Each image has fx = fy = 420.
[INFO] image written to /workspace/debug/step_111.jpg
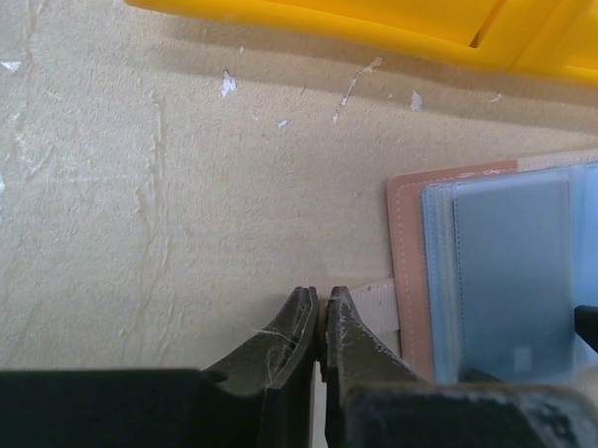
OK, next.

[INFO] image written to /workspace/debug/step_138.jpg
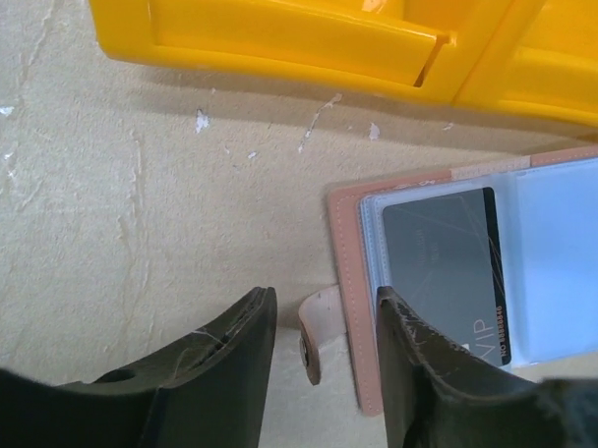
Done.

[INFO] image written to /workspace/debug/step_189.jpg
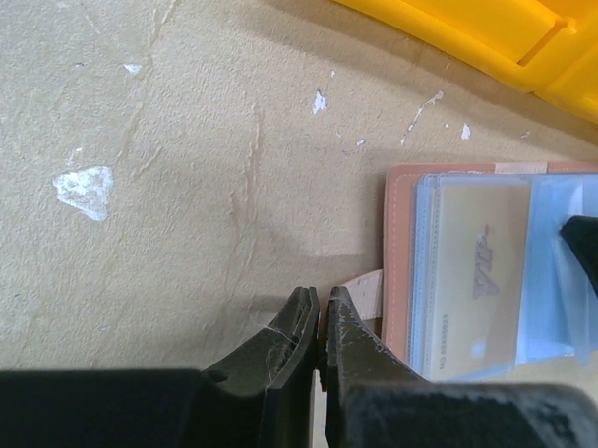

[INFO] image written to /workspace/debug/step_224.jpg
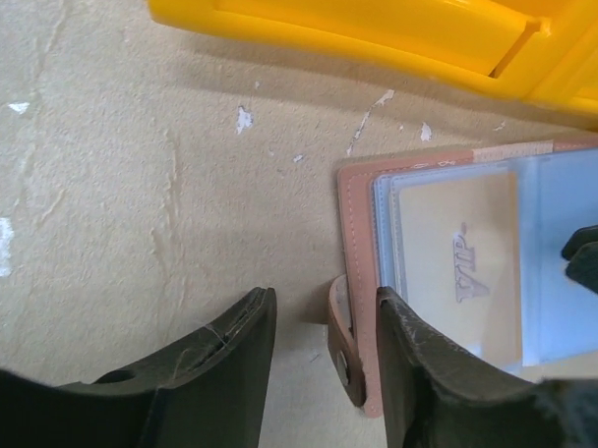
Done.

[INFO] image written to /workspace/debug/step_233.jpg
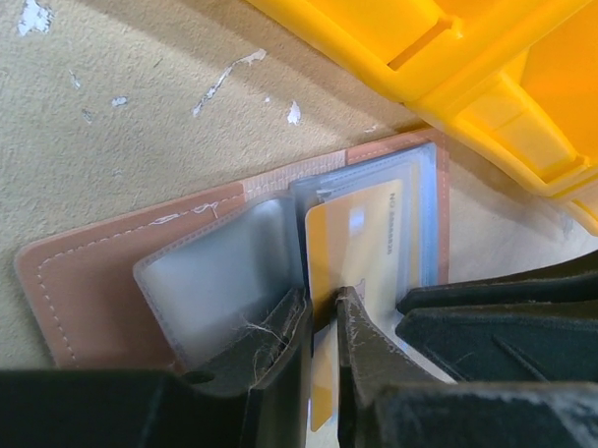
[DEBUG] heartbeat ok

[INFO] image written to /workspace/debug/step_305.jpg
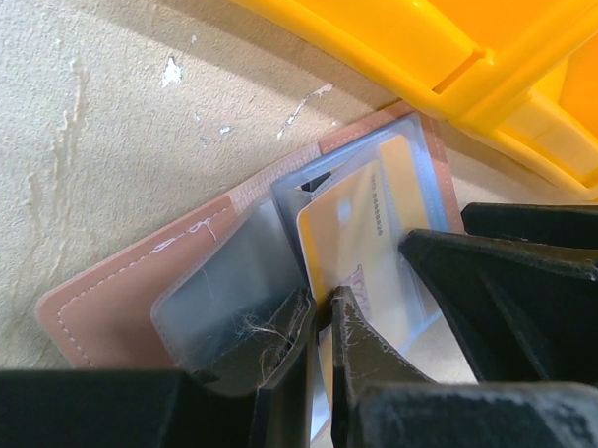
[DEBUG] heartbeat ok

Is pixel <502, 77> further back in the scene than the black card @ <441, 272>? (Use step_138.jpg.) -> no
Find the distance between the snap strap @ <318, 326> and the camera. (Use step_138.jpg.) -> The depth is 0.18 m.
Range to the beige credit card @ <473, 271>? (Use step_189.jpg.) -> The beige credit card @ <473, 271> sits about 0.18 m away.
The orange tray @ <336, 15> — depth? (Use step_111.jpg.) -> Roughly 0.12 m from the viewpoint.
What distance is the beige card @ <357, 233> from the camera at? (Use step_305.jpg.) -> I'd estimate 0.16 m.
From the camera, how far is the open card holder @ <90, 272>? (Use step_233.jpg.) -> 0.11 m or so.
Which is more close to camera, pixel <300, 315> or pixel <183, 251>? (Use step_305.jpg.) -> Pixel <300, 315>, it seems.
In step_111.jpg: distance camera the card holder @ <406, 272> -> The card holder @ <406, 272> sits about 0.17 m away.
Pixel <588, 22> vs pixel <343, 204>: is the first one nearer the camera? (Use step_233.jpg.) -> no
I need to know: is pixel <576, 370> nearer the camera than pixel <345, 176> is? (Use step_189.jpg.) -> no
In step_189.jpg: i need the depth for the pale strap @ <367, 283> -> Roughly 0.17 m.
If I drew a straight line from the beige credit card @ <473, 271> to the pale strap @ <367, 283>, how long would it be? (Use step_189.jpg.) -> Roughly 0.05 m in a straight line.
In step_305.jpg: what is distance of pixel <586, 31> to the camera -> Around 0.12 m.
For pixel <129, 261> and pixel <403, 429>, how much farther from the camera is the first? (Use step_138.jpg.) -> Close to 0.09 m.
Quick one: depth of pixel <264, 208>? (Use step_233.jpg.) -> I'd say 0.14 m.
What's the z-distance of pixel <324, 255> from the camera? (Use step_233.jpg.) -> The depth is 0.15 m.
